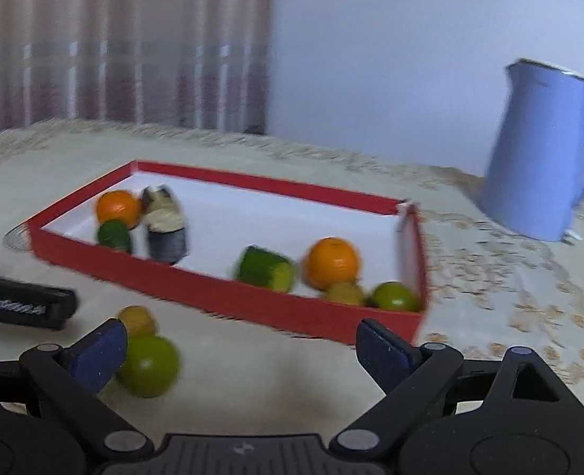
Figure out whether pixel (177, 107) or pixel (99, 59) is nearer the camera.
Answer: Pretty sure it's pixel (99, 59).
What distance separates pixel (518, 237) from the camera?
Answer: Around 17.8 inches.
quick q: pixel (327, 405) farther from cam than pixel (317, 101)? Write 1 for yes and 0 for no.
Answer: 0
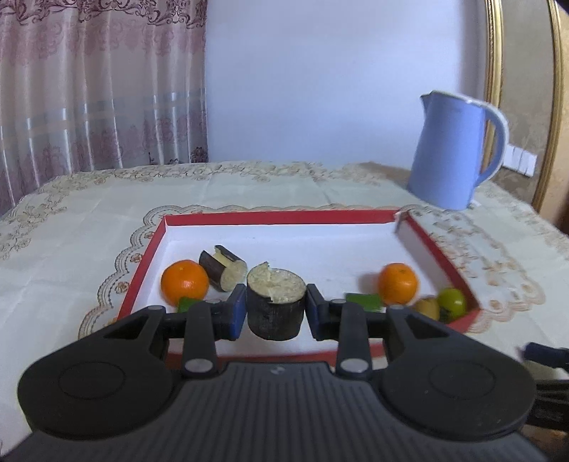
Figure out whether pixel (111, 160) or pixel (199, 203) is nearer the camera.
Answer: Pretty sure it's pixel (199, 203).
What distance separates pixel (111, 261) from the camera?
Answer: Around 10.6 inches.
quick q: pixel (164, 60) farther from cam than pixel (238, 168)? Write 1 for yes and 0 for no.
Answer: 1
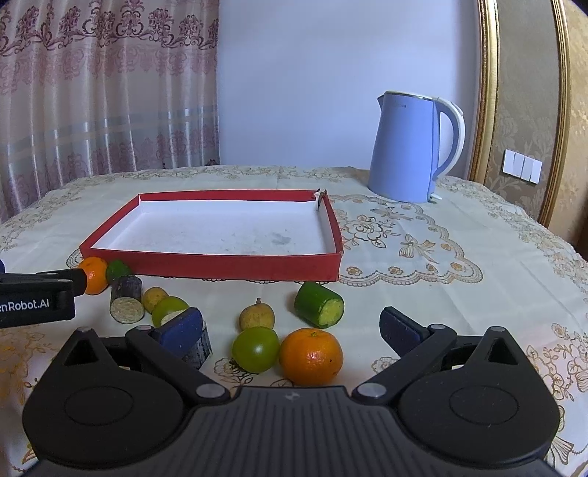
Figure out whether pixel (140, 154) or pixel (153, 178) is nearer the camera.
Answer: Pretty sure it's pixel (153, 178).
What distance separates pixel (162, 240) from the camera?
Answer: Around 13.5 inches.
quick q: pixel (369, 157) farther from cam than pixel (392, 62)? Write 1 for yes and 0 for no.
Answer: 1
